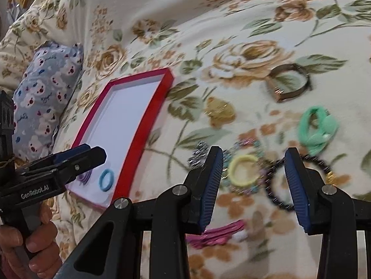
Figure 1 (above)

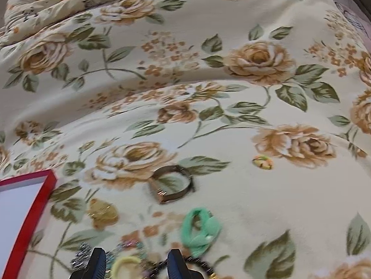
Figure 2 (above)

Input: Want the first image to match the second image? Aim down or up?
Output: Up
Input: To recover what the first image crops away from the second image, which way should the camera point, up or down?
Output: Up
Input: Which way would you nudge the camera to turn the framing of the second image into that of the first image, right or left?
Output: Left
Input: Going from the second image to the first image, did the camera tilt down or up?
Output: Down
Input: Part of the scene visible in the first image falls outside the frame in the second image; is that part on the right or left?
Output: Left
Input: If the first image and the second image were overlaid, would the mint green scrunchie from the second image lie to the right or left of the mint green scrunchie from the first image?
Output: Left
